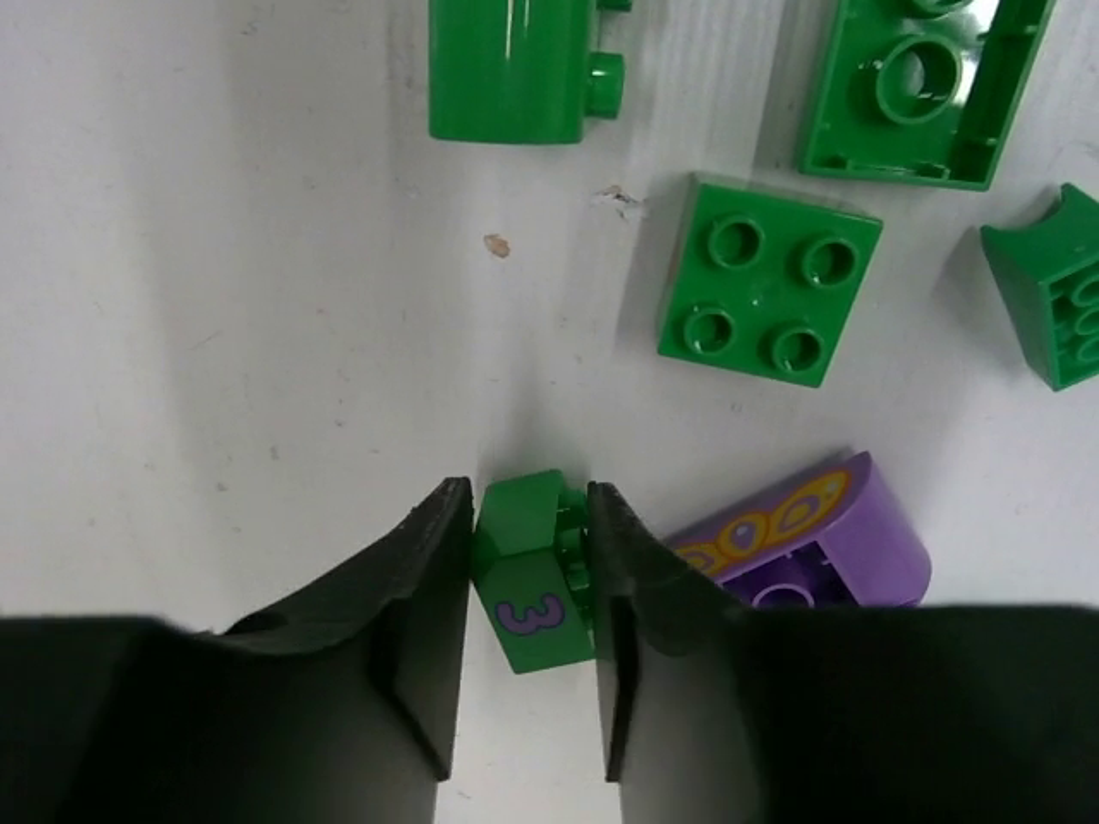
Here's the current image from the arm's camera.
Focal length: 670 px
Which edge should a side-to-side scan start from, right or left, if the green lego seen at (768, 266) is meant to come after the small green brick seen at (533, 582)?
left
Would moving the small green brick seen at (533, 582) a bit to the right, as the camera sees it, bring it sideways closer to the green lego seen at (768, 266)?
yes
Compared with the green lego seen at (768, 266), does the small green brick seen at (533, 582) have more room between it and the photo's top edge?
yes
